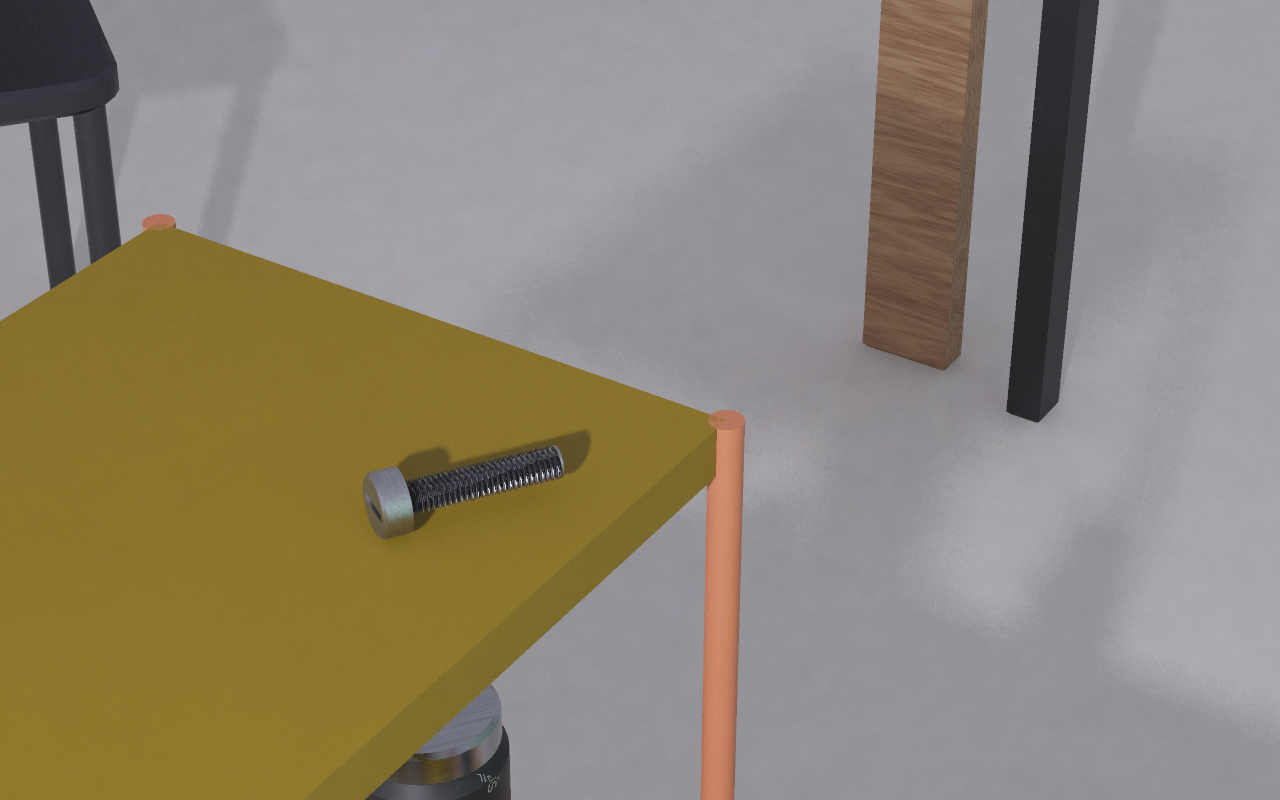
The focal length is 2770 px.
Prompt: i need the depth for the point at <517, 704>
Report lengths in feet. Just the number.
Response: 7.6

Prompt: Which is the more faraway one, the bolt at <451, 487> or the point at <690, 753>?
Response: point at <690, 753>

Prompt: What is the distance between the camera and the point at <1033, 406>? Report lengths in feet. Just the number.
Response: 8.8

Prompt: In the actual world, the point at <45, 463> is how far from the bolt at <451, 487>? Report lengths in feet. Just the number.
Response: 0.4

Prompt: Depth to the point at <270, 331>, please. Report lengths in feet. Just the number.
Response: 2.8

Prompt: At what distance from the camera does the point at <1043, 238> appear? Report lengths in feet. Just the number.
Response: 8.5

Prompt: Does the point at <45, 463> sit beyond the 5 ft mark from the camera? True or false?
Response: false

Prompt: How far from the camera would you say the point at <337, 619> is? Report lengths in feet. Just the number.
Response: 2.4

